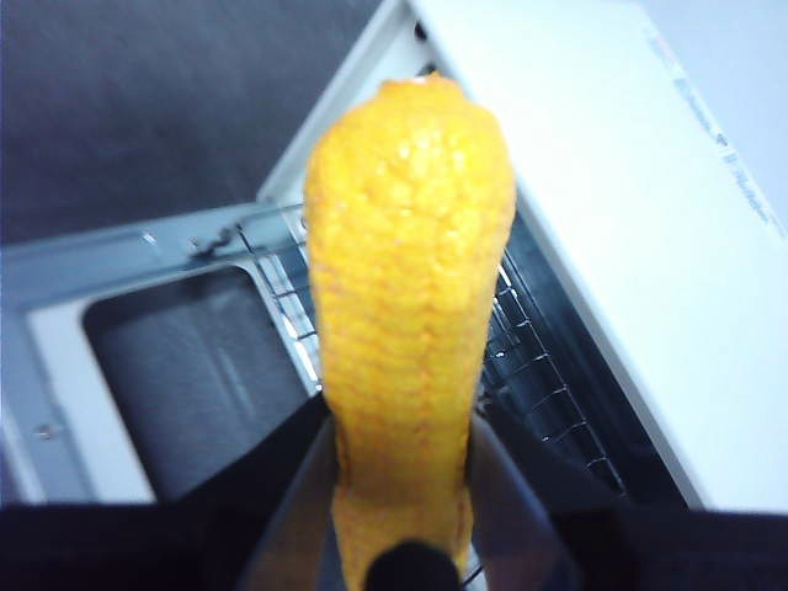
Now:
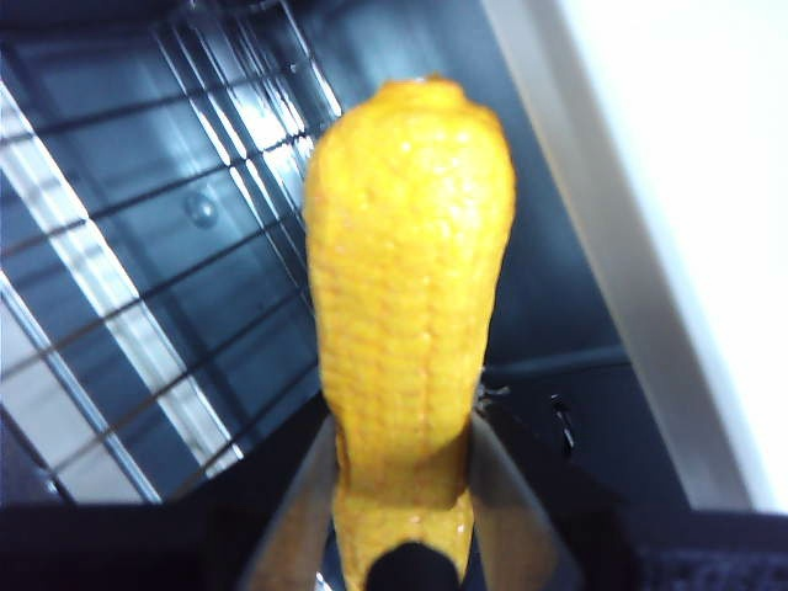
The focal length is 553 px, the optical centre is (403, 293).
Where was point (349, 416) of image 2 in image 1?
moved
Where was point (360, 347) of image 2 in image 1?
moved
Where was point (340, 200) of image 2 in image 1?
moved
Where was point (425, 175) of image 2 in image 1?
moved
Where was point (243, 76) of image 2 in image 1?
hidden
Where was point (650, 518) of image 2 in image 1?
on the gripper
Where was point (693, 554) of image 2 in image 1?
on the gripper
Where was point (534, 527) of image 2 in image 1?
on the gripper
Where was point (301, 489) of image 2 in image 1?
on the gripper
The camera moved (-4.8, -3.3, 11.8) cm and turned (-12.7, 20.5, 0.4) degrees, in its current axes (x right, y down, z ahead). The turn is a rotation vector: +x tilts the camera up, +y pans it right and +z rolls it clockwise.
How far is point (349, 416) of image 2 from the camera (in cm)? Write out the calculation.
In image 1: it moved, so can't triangulate
Estimated depth ~ 10.7 cm
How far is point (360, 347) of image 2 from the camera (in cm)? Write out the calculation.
In image 1: it moved, so can't triangulate
Estimated depth ~ 10.0 cm
